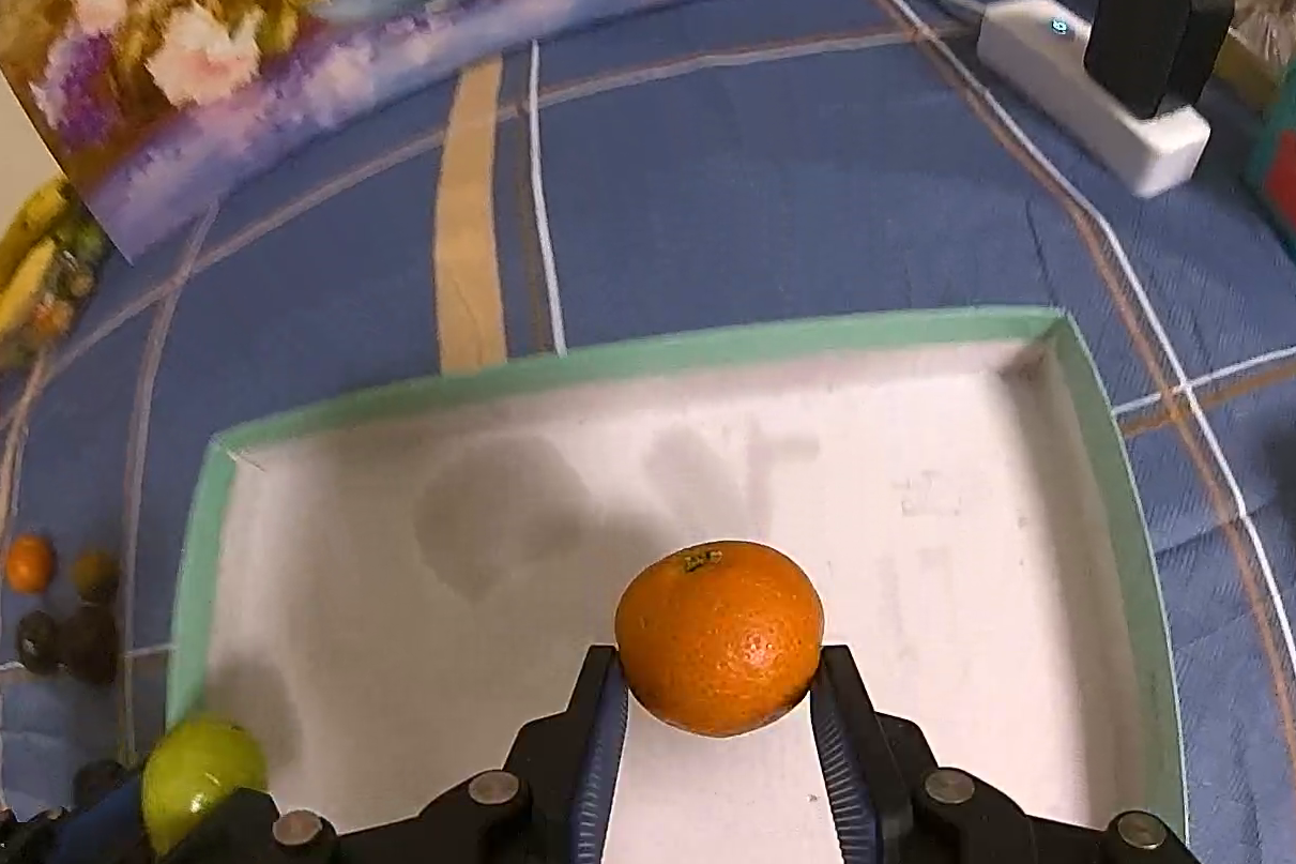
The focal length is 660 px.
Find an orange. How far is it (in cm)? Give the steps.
Location: (717, 627)
Edge pixels: (624, 670), (820, 605)
Span in pixels = √((820 - 624)² + (670 - 605)²) = 206 px
Actual span ≈ 3.4 cm
Depth = focal length × actual span / span in pixels = 660 × 3.4 / 206 = 10.9 cm
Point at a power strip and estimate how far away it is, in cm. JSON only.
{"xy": [1033, 43], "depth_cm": 21.1}
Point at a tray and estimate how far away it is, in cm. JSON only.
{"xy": [402, 570], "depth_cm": 19.1}
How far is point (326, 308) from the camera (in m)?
0.237
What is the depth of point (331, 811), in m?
0.165
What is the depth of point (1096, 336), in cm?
18.5
